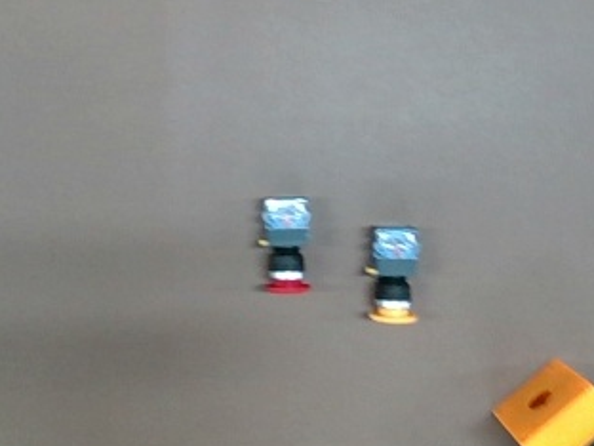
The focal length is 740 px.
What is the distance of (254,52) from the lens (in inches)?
23.37

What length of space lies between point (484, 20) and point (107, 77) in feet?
1.017

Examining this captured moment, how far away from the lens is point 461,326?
62.7 centimetres

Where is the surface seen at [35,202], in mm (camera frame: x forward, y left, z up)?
(601, 216, 17)

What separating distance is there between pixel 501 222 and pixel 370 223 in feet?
0.359

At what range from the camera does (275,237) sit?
0.587m

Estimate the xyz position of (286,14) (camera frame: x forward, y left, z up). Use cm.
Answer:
(59.1, 0.9, 16.9)

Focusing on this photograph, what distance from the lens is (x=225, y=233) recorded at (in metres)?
0.610

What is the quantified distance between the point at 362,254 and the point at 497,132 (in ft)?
0.491

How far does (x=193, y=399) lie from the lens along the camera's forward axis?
0.626 meters

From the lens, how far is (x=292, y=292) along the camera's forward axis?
617mm

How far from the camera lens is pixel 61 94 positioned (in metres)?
0.592

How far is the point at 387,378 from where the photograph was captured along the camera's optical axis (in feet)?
2.067

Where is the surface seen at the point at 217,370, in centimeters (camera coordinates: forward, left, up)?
(62.4, 6.7, -12.4)

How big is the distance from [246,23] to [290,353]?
275 millimetres

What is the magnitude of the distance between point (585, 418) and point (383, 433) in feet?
0.537

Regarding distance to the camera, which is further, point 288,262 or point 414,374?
point 414,374

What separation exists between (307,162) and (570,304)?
251 mm

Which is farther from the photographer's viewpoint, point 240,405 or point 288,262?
point 240,405

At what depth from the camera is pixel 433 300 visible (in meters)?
0.623

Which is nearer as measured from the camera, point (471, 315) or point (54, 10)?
point (54, 10)
